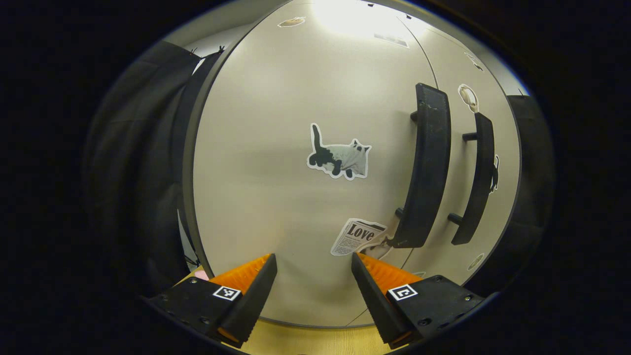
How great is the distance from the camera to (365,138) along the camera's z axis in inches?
5.09

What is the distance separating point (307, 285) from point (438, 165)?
0.684ft

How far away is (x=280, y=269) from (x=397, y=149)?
0.196m

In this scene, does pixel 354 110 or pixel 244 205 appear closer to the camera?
pixel 354 110

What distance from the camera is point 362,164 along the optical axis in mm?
134

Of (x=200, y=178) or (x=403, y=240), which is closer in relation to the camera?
(x=403, y=240)

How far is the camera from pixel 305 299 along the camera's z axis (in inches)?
6.72

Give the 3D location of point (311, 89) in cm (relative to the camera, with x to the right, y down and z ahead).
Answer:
(-0.3, -9.4, 12.3)

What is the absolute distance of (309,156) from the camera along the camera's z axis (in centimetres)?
13.5

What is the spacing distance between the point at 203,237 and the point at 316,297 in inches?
7.26

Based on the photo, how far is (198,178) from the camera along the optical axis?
0.145 metres

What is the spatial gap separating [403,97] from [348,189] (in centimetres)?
11.9

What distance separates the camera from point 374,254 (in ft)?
0.495

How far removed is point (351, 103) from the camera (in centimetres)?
12.4

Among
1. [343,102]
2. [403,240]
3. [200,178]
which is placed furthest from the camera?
[200,178]

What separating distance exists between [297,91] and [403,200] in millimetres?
156

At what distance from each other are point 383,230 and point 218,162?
0.613 feet

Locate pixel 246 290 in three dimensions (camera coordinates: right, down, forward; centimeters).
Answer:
(-4.5, 8.2, 7.2)

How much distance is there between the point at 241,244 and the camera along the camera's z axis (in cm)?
15.6

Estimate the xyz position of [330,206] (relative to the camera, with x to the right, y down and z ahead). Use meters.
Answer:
(0.014, 0.028, 0.142)

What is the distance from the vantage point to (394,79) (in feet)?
0.375

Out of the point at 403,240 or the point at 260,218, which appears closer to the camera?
the point at 403,240

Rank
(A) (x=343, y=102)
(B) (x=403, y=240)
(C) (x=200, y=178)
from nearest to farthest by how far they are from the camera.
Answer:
(B) (x=403, y=240), (A) (x=343, y=102), (C) (x=200, y=178)
